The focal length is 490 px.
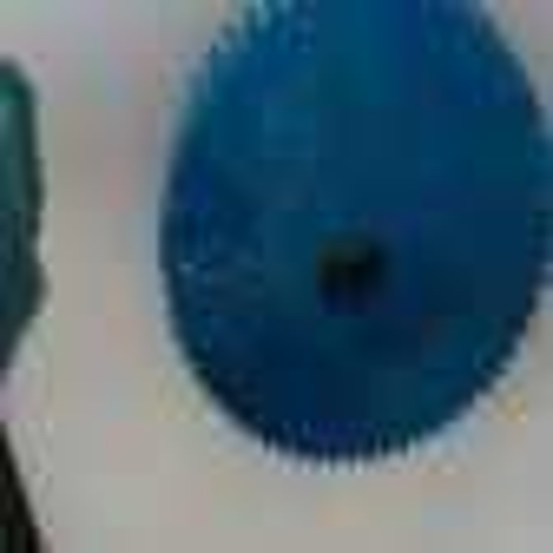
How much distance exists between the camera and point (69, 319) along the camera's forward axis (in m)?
0.339

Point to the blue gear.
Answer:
[345,266]

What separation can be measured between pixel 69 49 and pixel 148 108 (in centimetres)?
6.7

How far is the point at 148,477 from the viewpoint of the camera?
37.2cm

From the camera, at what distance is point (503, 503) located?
0.341m

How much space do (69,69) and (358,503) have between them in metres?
0.369

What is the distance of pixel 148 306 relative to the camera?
1.071 feet

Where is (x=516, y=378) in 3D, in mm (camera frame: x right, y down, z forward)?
(164, 69, 314)

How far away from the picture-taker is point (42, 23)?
274 mm

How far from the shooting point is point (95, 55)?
0.277 meters

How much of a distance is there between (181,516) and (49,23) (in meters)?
0.379

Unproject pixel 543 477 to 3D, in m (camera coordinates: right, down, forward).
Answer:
(0.198, 0.149, 0.327)

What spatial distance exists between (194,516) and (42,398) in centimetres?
15.6

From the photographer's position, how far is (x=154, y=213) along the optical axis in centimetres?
30.5

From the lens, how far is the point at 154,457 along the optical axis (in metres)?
0.365
